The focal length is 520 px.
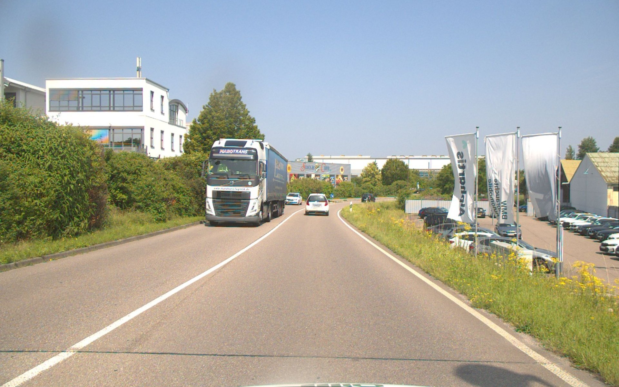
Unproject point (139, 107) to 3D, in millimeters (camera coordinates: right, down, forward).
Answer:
(-20202, -9050, 59925)

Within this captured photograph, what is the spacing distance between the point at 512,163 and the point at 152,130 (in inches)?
1954

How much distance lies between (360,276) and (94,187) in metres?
9.83

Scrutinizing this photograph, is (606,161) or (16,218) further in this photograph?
(606,161)

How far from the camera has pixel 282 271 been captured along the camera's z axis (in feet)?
33.7

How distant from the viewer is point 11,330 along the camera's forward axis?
19.4ft

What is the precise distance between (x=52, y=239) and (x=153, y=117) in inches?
2002

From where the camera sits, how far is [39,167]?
13679 mm

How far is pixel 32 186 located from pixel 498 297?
11.2 meters

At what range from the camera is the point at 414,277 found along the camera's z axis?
976 centimetres

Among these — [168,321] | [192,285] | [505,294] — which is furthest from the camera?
[192,285]

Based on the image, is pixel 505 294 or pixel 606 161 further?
pixel 606 161

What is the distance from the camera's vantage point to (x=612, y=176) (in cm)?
5781

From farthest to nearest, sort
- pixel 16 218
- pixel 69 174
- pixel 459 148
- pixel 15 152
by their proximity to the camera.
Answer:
1. pixel 459 148
2. pixel 69 174
3. pixel 15 152
4. pixel 16 218

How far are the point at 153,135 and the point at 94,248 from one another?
50.9 m

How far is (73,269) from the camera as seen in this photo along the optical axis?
430 inches

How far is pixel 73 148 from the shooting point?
1504 centimetres

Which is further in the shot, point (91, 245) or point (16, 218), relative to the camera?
point (91, 245)

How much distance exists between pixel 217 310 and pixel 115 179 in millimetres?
17735

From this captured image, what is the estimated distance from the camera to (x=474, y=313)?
6742 mm

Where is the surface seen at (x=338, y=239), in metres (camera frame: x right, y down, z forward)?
(0.83, 1.61, 18.09)

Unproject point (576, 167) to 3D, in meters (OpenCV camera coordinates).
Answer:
(36.52, -3.02, 72.67)

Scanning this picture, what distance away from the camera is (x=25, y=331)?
19.4 feet
